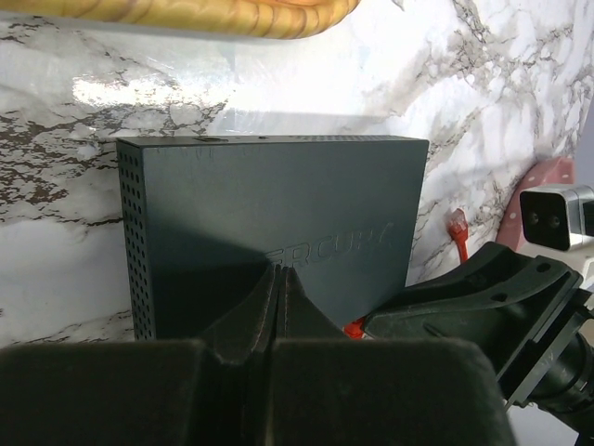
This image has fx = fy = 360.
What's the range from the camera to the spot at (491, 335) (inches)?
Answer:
About 8.5 in
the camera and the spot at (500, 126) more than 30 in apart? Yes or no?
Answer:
No
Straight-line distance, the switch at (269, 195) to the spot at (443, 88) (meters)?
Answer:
About 0.174 m
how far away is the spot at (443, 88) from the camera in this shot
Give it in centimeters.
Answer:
About 24.5 cm
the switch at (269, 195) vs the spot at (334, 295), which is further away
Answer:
The spot at (334, 295)
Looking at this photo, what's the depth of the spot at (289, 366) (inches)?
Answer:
About 1.3 in
